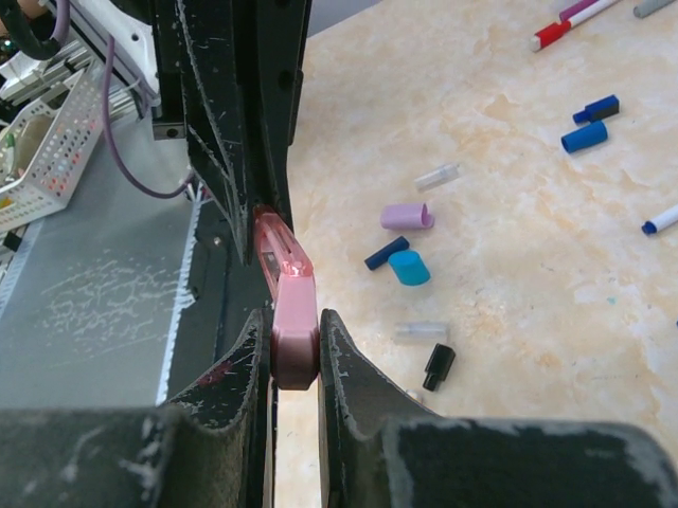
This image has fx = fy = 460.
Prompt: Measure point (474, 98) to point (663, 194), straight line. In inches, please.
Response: 8.1 inches.

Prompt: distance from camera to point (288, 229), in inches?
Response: 8.3 inches.

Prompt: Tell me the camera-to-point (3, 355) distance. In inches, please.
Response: 23.0 inches.

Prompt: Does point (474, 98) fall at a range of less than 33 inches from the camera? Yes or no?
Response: Yes.

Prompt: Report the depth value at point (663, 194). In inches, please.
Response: 13.5 inches.

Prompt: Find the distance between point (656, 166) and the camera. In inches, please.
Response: 14.0 inches.

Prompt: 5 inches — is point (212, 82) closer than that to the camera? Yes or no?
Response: No.

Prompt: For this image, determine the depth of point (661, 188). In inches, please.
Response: 13.6 inches.

